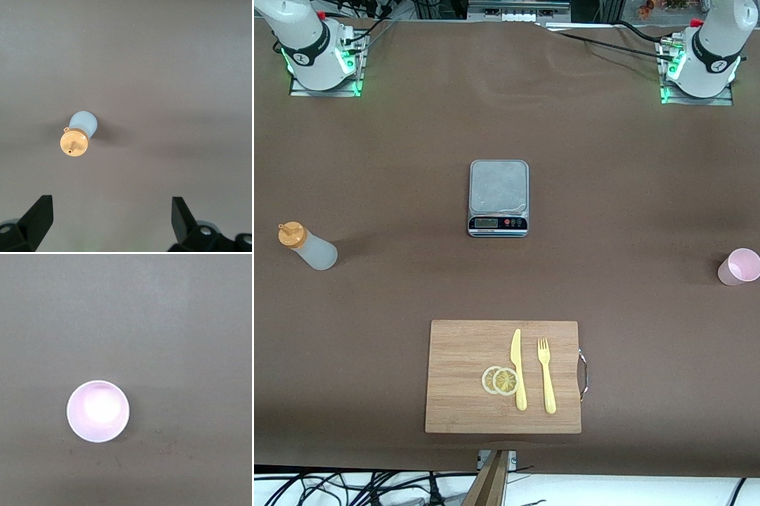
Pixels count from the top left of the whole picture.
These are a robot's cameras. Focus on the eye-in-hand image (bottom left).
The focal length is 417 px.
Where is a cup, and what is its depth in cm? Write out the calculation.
Location: (97, 411)
Edge pixels: (66, 411), (129, 411)
Span in the image = 129 - 66 = 63 px
Physical span ≈ 8.0 cm
Depth = focal length * physical span / span in the image = 417 * 8.0 / 63 = 53.0 cm
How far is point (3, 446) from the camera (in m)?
0.597
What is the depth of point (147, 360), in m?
0.587
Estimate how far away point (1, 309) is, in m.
0.582
